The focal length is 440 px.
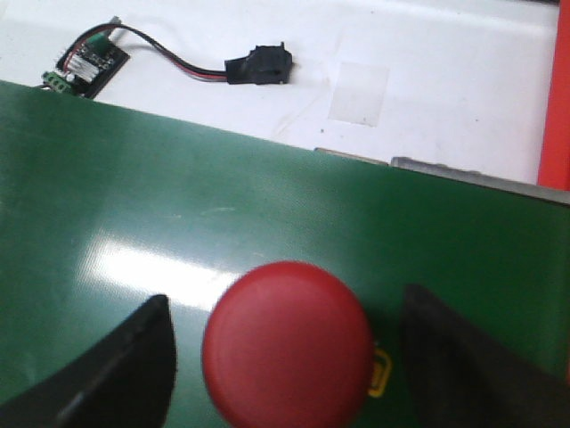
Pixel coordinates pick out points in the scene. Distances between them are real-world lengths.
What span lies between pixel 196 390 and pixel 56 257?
81mm

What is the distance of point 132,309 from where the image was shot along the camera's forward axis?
0.577 ft

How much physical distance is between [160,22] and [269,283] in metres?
0.26

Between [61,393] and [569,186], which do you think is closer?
[61,393]

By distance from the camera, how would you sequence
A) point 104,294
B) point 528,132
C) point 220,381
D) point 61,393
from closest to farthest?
point 61,393 < point 220,381 < point 104,294 < point 528,132

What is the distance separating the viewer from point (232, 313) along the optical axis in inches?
4.10

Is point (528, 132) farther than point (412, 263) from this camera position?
Yes

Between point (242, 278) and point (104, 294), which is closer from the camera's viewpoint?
point (242, 278)

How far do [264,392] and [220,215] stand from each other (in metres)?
0.10

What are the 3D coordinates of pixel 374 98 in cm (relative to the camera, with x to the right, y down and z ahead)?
(5.6, -6.4, 27.0)

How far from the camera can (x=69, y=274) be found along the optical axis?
0.18 meters

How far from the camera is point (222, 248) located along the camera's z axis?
0.587ft

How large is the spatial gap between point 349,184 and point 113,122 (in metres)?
0.11

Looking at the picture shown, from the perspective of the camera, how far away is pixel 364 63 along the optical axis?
0.28 m

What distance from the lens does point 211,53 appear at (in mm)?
292

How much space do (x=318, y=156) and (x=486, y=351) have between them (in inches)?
4.62

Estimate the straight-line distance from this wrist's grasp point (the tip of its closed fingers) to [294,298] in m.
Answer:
0.02

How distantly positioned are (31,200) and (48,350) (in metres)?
0.07

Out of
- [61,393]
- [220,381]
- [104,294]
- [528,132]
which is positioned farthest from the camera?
[528,132]

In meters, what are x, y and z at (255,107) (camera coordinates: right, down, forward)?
(-0.017, -0.061, 0.276)

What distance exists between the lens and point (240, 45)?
0.956 ft

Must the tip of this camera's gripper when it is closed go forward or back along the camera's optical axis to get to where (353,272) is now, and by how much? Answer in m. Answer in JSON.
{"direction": "forward", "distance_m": 0.054}

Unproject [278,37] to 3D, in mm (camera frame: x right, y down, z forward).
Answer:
(-3, -109, 291)

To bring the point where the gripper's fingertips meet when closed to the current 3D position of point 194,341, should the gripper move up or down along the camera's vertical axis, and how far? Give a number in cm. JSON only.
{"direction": "down", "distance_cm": 2.1}

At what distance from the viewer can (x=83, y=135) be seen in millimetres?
200

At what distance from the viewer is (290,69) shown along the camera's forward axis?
11.09 inches

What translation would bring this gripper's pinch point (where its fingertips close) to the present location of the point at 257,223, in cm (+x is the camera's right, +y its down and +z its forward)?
(-1.3, -2.4, 6.4)
